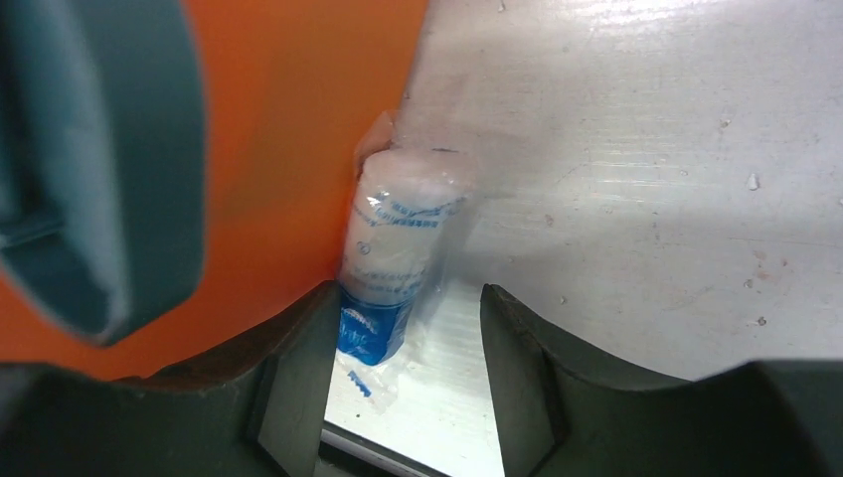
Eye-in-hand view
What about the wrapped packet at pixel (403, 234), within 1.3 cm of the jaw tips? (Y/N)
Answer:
N
